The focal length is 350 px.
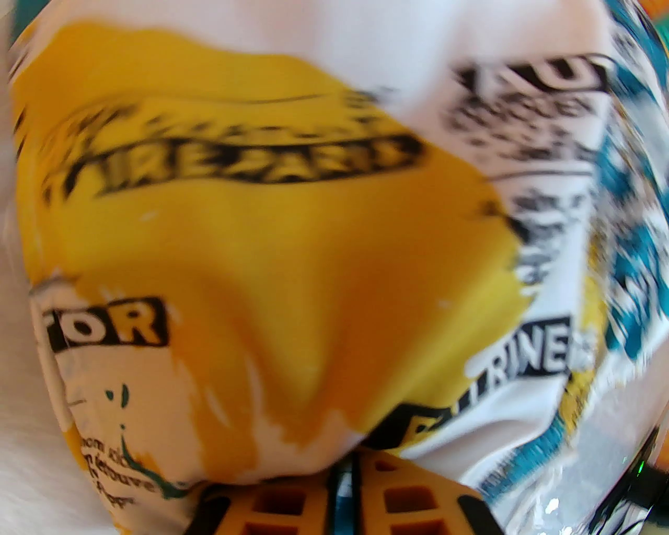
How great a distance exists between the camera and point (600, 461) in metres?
0.18

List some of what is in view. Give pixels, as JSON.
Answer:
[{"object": "printed garment", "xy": [262, 234]}]

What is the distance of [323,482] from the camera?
68 millimetres

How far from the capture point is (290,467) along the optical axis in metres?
0.07

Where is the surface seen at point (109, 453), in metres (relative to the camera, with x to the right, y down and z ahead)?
(-0.052, 0.040, 0.059)

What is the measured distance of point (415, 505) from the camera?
0.220 ft

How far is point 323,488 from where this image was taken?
66mm

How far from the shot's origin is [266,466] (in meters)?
0.07

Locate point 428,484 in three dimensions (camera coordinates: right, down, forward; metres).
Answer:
(0.021, 0.046, 0.065)

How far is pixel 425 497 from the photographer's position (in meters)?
0.06

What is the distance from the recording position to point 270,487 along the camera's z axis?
0.07 metres
